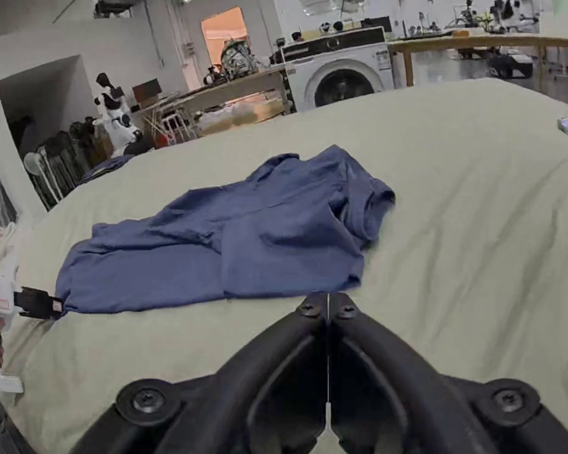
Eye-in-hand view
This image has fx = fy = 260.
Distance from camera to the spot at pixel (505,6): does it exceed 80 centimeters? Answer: yes
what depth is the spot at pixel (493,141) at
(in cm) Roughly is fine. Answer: It's roughly 37 centimeters from the lens.
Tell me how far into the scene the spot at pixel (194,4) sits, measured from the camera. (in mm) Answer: Around 4634 millimeters.
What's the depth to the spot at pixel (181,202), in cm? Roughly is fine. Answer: 50 centimeters from the camera.
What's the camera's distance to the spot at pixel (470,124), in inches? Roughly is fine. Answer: The camera is 18 inches from the spot at pixel (470,124).
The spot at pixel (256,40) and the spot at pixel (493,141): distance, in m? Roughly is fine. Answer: roughly 6.44 meters
